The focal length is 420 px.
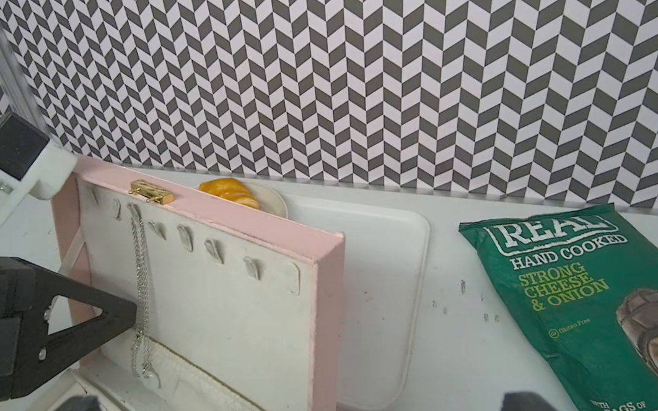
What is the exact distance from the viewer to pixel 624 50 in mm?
479

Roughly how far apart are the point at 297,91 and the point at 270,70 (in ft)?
0.16

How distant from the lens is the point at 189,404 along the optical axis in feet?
0.96

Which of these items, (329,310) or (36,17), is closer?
(329,310)

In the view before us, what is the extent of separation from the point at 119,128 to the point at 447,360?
629 mm

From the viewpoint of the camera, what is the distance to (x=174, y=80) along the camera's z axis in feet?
2.06

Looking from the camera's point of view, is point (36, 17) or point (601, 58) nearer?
point (601, 58)

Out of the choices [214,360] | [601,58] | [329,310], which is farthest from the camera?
[601,58]

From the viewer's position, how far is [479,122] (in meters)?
0.56

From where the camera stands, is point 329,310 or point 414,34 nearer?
point 329,310

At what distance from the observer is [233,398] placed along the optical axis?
0.881ft

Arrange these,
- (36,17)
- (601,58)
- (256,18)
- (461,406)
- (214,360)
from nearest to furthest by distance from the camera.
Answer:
(214,360), (461,406), (601,58), (256,18), (36,17)

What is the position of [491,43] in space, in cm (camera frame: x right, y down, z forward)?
(18.5, -17.8, 50.1)

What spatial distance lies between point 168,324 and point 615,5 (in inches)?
20.27

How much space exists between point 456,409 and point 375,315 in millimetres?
108

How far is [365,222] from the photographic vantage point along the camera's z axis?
57.6 cm

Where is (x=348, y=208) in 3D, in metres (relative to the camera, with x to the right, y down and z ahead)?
(0.024, 0.003, 0.594)

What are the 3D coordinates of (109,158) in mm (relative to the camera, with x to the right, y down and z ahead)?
(-432, -86, 759)

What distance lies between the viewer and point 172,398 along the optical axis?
30.1cm

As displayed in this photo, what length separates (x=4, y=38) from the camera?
66.2 centimetres

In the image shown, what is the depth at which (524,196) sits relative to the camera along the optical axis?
601 mm

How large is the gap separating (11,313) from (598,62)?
1.900 feet

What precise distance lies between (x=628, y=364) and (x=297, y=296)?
31.9cm
